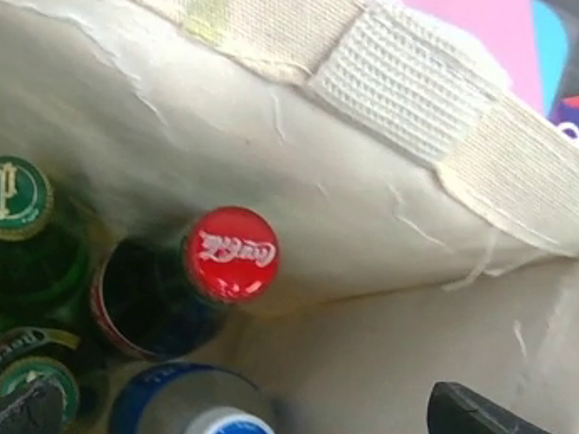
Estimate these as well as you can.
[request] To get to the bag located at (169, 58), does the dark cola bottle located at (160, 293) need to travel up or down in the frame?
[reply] up
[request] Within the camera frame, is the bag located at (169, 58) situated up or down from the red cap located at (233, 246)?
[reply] up
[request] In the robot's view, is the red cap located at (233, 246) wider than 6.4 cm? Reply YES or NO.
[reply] NO
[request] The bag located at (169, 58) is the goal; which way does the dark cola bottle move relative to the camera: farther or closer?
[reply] closer
